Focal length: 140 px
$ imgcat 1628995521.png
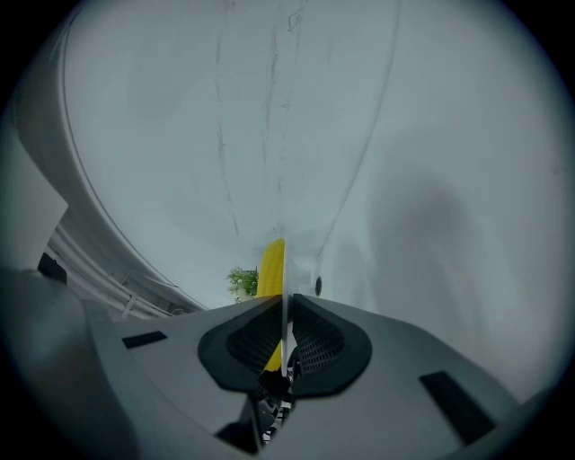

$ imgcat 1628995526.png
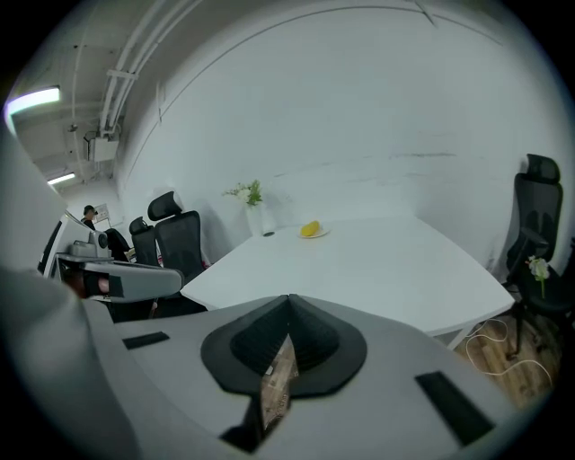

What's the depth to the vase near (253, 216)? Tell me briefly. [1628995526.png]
Maybe 74.6 cm.
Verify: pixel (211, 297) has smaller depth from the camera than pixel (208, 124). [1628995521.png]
no
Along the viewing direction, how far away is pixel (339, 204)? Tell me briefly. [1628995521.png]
That's 33.0 cm.
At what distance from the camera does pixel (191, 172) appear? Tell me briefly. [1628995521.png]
The camera is 31.1 cm from pixel (191, 172).
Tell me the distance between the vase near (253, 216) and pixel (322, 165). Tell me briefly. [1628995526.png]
Best guess: 46.1 cm.
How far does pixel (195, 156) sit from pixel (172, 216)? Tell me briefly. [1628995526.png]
Roughly 55.1 cm in a straight line.
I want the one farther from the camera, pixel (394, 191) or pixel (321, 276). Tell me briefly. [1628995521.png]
Pixel (321, 276), by depth.
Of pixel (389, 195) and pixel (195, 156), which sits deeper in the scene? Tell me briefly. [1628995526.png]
Pixel (195, 156) is the more distant one.
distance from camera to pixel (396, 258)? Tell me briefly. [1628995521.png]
About 13.4 cm.
